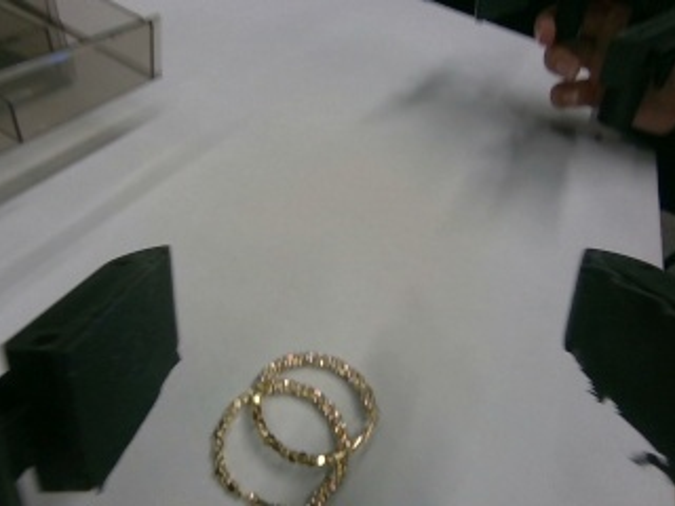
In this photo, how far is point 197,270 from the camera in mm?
192

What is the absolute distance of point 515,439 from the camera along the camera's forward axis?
171mm

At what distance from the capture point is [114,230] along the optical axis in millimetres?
197

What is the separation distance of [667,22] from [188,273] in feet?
0.806

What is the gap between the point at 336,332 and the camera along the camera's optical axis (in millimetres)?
186

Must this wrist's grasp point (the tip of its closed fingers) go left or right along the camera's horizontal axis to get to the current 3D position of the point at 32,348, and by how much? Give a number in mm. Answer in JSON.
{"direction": "left", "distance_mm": 50}

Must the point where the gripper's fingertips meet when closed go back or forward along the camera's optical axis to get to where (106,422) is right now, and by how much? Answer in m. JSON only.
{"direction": "back", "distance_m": 0.042}

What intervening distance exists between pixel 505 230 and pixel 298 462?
0.170m

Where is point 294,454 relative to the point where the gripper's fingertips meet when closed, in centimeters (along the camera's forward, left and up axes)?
(3.0, 2.1, -5.6)

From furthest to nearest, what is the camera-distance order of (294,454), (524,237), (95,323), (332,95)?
(332,95) > (524,237) > (294,454) > (95,323)

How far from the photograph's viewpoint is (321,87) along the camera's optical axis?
1.045 feet

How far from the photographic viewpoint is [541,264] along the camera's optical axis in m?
0.241

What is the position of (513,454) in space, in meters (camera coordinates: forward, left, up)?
(0.166, -0.064, -0.073)

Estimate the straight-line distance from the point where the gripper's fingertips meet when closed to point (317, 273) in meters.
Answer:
0.092

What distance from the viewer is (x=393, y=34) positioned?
0.408 meters

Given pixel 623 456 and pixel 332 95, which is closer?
pixel 623 456

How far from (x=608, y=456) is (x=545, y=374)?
0.118ft

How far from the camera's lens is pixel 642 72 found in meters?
0.218

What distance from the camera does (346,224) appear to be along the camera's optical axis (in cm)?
22.9

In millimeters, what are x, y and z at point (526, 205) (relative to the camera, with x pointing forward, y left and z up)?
(273, -112, 28)

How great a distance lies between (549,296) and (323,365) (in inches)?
4.83

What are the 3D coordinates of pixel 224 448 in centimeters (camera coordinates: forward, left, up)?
(14.7, 3.6, -6.3)

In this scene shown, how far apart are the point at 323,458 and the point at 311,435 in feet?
0.034

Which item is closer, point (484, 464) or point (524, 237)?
point (484, 464)

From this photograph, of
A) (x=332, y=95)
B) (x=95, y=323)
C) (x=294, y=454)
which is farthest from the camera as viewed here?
(x=332, y=95)

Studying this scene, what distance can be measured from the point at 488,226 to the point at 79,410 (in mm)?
225

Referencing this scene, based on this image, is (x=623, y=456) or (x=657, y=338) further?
(x=623, y=456)
